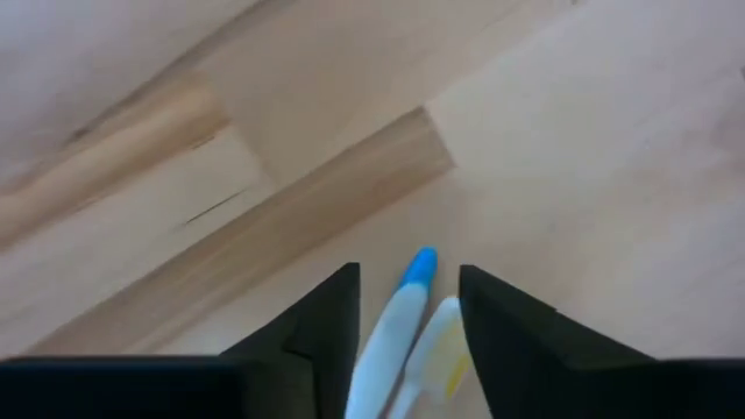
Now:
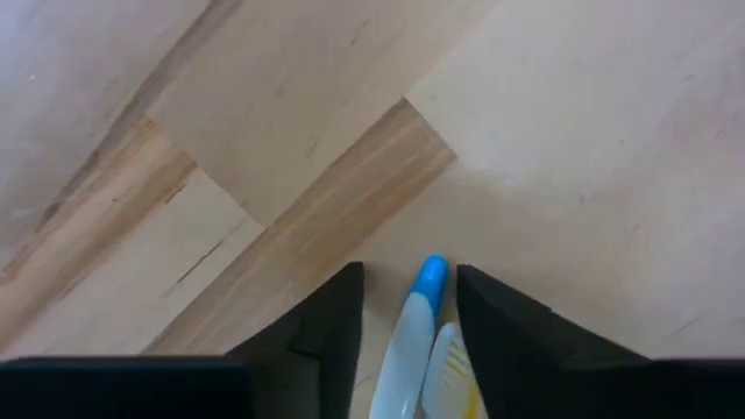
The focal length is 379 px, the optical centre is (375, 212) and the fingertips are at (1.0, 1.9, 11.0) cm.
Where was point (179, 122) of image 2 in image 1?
[225, 85]
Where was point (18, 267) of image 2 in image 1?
[29, 180]
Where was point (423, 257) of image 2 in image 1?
[415, 250]
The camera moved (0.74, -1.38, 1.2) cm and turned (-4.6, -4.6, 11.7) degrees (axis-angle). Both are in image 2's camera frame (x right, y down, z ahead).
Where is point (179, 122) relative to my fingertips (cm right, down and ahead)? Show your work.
Match in image 1: (225, 85)
Lens distortion: small
With the camera's turn undone = (225, 85) rotated by (4.6, 4.6, -11.7) degrees = (230, 85)
Disparity in x = 230 − 179 = 51 px
Pixels from centre = 230 − 375 = -145 px
Depth = (focal length × move right − pixels from centre × move ahead) ÷ disparity = (379 × 0.74 − (-145) × 1.2) ÷ 51 = (280.46 − (-174)) ÷ 51 = 454.46 ÷ 51 = 8.9 cm
Right of the camera = (x − centre x) × depth ÷ focal length = (179 − 375) × 8.9 ÷ 379 = -4.6 cm
Down from the camera = (y − centre y) × depth ÷ focal length = (122 − 212) × 8.9 ÷ 379 = -2.1 cm
From the fingertips = (right, down, depth) − fingertips = (-4.6, -2.1, 8.9) − (1.0, 1.9, 11.0) = (-5.6, -4.0, -2.1) cm
If I closed now, would that point be between the fingertips? no
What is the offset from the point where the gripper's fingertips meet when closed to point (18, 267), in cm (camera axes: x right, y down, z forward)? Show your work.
Match in image 1: (29, 180)
Lens distortion: small
With the camera's turn undone = (29, 180) rotated by (4.6, 4.6, -11.7) degrees = (78, 216)
Disparity in x = 78 − 18 = 60 px
Pixels from centre = 78 − 375 = -297 px
Depth = (focal length × move right − pixels from centre × move ahead) ÷ disparity = (379 × 0.74 − (-297) × 1.2) ÷ 60 = (280.46 − (-356.4)) ÷ 60 = 636.86 ÷ 60 = 10.6 cm
Right of the camera ≈ -10.2 cm
Down from the camera ≈ 1.5 cm
From the fingertips = (right, down, depth) − fingertips = (-10.2, 1.5, 10.6) − (1.0, 1.9, 11.0) = (-11.2, -0.4, -0.4) cm
If I closed now, would that point be between the fingertips? no
